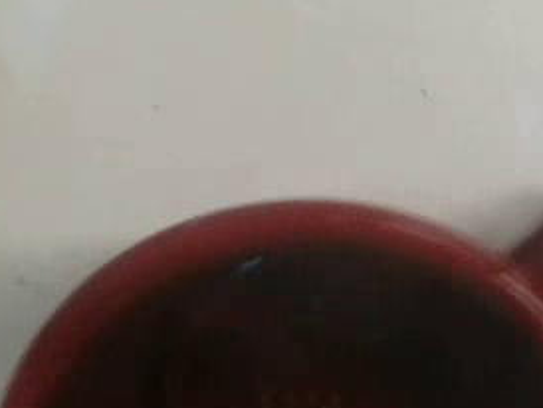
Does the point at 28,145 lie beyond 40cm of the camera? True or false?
False

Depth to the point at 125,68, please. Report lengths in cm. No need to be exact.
Around 27cm

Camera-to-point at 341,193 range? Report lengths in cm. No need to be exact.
Around 26cm

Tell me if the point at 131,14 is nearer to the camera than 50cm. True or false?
True

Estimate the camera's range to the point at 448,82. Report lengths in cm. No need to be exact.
Around 26cm

